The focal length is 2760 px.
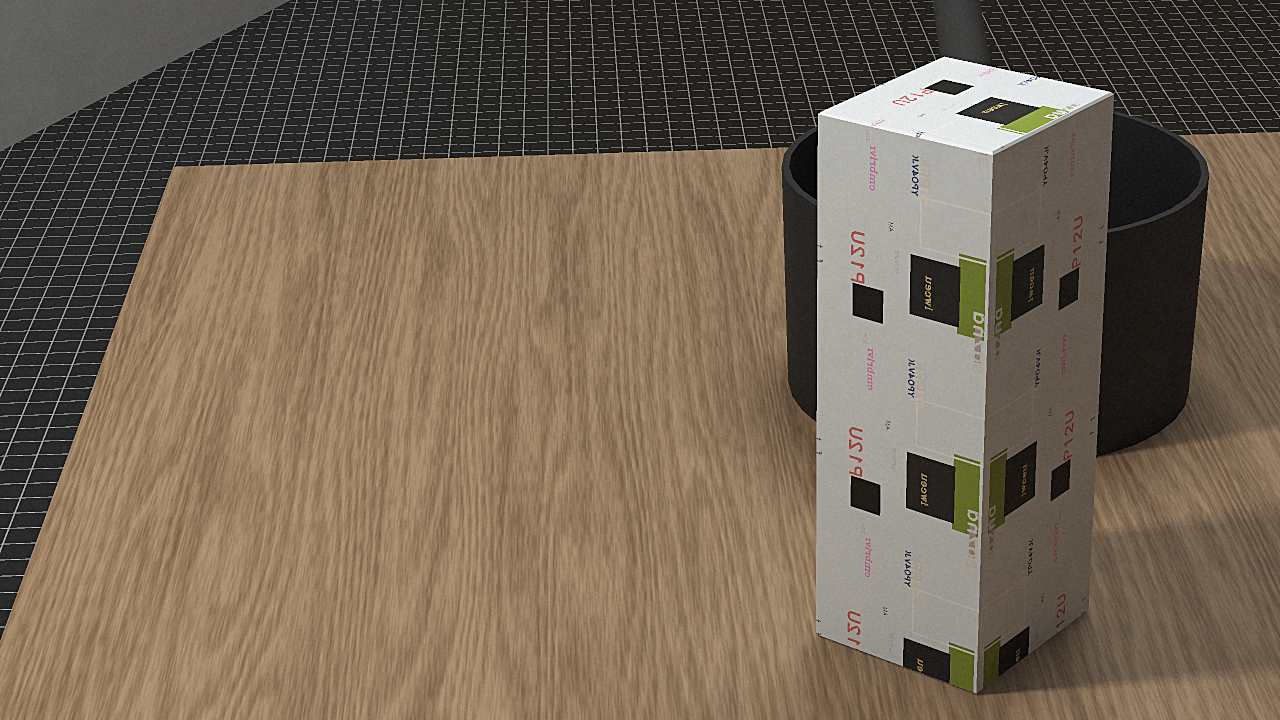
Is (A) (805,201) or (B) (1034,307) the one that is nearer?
(B) (1034,307)

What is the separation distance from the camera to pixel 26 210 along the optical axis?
374.7 centimetres

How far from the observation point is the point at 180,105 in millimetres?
4142

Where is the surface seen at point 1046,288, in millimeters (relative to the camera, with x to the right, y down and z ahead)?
(130, -23, 886)

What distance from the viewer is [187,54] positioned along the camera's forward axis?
437.3 cm

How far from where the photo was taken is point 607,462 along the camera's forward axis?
1.084m

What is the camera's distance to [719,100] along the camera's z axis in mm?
4106

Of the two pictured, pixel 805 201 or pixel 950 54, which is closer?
pixel 805 201

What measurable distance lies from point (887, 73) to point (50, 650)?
3.342 meters

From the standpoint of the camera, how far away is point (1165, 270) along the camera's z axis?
1064mm

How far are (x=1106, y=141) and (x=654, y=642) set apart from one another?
0.231 m

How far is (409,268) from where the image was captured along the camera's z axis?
1275 mm

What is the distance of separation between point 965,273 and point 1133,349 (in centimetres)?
22.6

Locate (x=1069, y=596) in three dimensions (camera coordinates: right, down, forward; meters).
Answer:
(0.148, 0.082, 0.953)

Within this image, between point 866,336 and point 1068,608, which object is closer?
point 866,336

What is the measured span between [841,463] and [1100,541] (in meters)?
0.142

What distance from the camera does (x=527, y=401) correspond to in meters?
1.138
